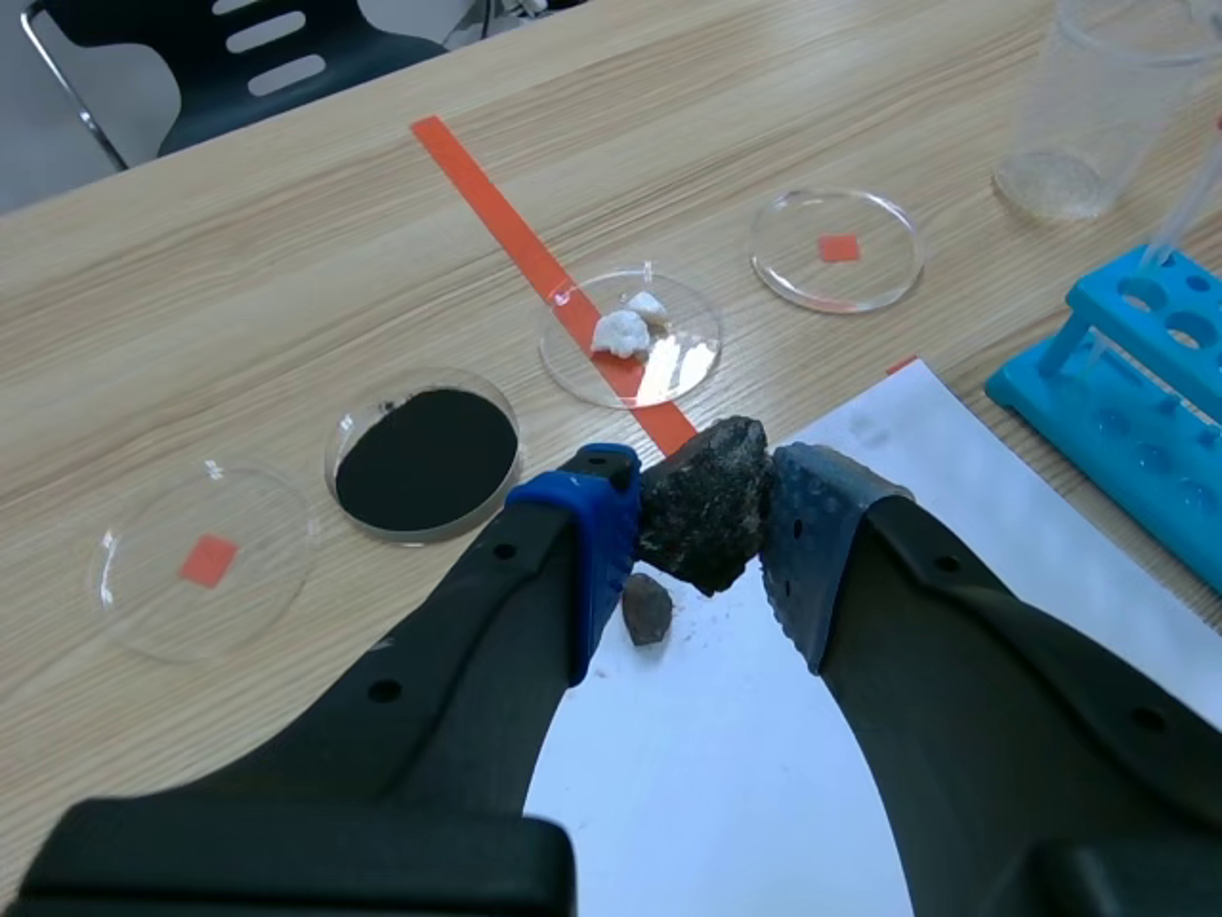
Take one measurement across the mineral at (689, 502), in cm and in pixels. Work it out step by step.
True span ≈ 2.4 cm
Endpoints: (642, 498), (768, 509)
Span in pixels = √((768 − 642)² + (509 − 498)²) = 126 px
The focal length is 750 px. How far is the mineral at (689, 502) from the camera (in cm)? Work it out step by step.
Depth = focal length × true span ÷ span in pixels = 750 × 2.4 ÷ 126 = 14.3 cm
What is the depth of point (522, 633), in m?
0.097
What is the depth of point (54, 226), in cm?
42.9
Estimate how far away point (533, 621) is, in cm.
10.1
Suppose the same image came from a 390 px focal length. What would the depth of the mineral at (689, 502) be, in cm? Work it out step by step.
Depth = focal length × true span ÷ span in pixels = 390 × 2.4 ÷ 126 = 7.4 cm
